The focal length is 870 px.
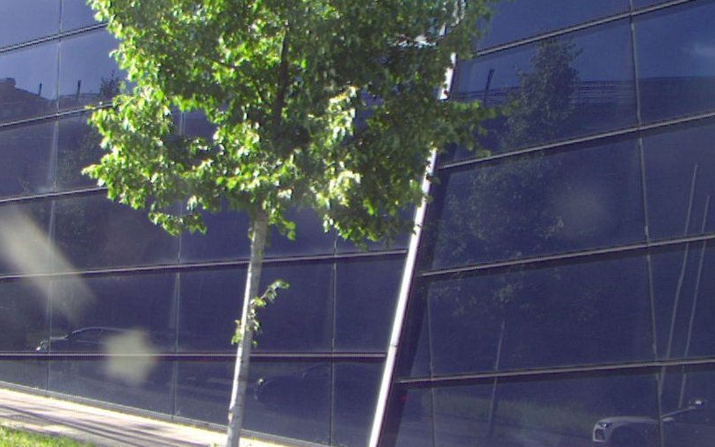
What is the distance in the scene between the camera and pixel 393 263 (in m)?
12.1

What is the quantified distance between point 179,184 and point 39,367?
339 inches

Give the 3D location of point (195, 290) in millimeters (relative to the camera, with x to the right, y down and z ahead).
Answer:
(-2501, 971, 13261)

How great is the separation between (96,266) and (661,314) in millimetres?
8647

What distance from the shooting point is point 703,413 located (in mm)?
10282

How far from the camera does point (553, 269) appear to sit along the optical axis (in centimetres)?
1125

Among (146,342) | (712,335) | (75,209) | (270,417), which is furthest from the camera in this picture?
(75,209)

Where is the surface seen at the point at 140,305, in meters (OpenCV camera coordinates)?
(-3.51, 1.24, 13.69)

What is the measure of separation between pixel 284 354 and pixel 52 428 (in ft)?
11.4

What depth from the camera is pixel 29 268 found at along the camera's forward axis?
14.8 m

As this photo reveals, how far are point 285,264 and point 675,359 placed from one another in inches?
208

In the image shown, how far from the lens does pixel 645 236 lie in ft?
35.8

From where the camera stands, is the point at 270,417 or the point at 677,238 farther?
the point at 270,417

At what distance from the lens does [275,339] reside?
41.3 ft

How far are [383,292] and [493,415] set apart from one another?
2.16 m

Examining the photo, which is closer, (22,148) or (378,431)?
(378,431)

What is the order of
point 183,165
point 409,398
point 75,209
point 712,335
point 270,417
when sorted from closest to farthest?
point 183,165 < point 712,335 < point 409,398 < point 270,417 < point 75,209

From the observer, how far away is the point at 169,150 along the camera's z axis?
8.03 metres

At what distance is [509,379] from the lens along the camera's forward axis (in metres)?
11.2

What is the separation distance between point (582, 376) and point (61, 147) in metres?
9.32

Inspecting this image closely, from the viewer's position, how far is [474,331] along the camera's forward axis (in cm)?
1147

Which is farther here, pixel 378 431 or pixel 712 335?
pixel 378 431

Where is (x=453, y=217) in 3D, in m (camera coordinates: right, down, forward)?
(1.23, -0.05, 11.87)
